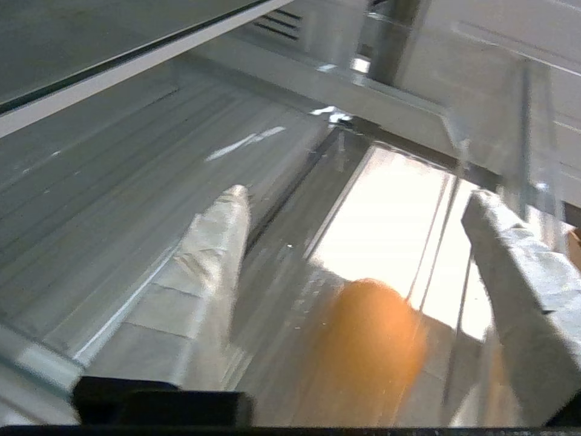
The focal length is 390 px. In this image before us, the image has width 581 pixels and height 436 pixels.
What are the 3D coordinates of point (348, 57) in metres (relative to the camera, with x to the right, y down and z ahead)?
(0.069, -0.186, 0.453)

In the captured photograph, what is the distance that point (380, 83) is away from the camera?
0.45 m

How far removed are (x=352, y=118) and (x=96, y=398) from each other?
1.531 ft

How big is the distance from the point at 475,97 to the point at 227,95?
30.9 cm

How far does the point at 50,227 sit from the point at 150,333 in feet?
1.09

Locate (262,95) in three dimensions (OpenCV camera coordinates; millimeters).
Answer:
(-36, -162, 531)

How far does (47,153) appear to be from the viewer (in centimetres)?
40.6

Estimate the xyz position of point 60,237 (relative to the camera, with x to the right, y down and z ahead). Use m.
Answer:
(-0.197, 0.017, 0.355)

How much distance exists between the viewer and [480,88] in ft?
1.33

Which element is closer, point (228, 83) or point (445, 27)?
point (445, 27)

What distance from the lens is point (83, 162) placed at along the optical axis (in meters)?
0.42

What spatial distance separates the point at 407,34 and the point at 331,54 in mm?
91

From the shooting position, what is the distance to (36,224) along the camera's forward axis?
360 mm

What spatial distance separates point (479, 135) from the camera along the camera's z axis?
0.43m

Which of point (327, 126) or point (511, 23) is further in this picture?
point (327, 126)

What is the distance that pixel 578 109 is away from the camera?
0.38 meters

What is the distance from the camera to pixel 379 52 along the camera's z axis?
1.424 feet

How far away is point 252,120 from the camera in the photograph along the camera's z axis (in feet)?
1.65

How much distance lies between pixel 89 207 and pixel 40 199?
4.3 cm

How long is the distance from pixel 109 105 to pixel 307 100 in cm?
23.1

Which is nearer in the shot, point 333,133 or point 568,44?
point 568,44
